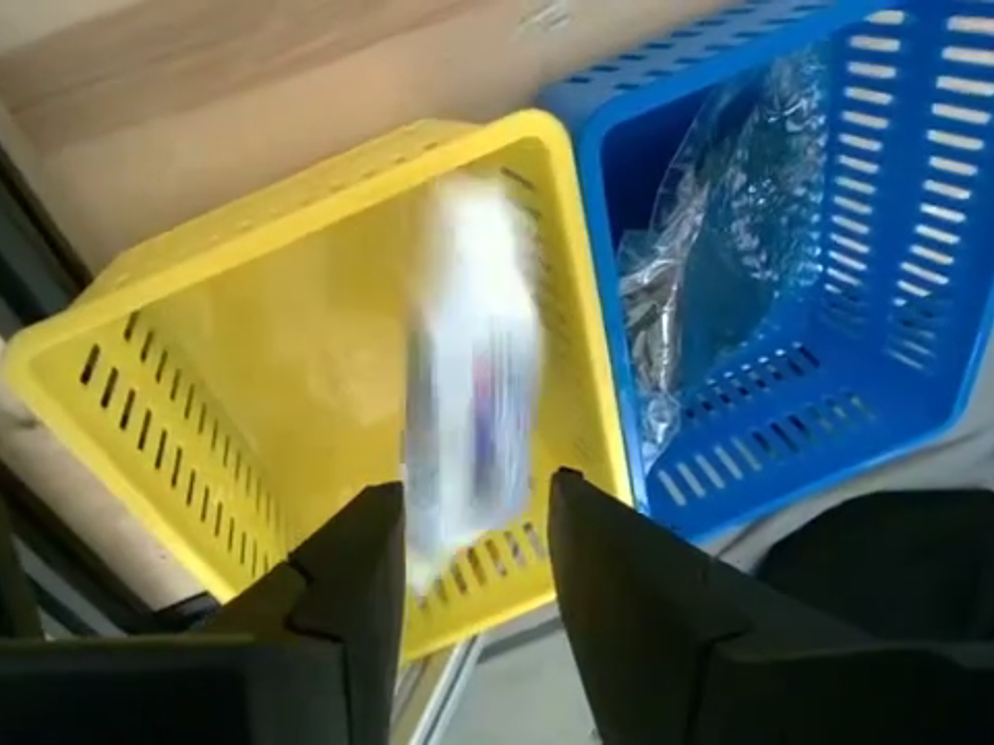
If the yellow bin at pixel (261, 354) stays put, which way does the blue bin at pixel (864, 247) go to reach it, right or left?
left

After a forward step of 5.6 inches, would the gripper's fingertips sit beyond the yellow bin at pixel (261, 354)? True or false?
true

